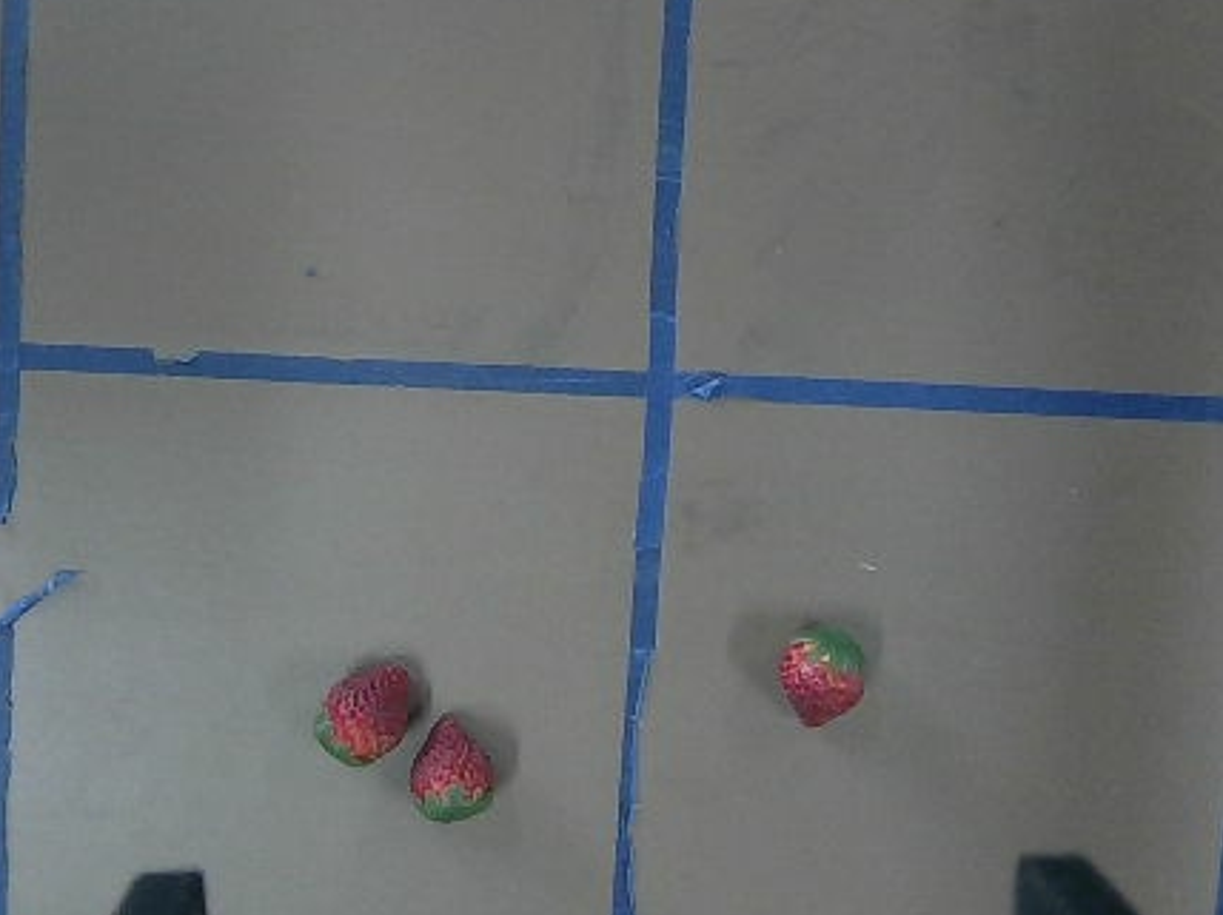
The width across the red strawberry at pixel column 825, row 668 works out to three centimetres.
